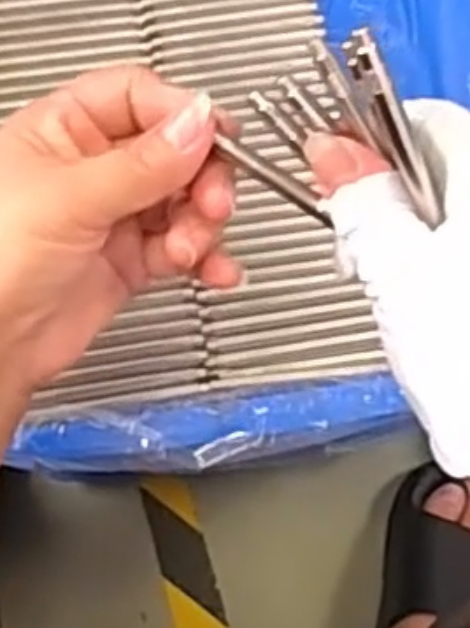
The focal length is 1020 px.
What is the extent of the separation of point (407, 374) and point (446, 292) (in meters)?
0.03

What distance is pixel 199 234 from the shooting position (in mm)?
340

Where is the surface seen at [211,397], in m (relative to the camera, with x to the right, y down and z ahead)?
(-0.012, 0.040, 0.487)

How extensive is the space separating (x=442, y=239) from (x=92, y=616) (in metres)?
0.61

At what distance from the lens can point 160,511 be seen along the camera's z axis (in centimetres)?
86.2

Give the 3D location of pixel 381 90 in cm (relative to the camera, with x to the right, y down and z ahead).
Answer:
(4.3, -6.6, 30.1)

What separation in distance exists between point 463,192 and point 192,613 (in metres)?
0.61

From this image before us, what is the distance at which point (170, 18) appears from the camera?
536 mm

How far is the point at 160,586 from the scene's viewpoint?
853mm

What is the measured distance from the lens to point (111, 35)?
0.53 m

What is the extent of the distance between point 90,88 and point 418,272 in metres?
0.13

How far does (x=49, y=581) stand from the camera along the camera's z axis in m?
0.83

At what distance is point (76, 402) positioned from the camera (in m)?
0.48

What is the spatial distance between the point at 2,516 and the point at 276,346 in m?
0.42

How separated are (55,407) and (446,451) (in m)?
0.21

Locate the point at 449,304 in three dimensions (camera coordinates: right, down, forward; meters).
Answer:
(0.067, -0.003, 0.325)

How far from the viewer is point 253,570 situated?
2.851ft

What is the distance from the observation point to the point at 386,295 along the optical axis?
1.076 feet
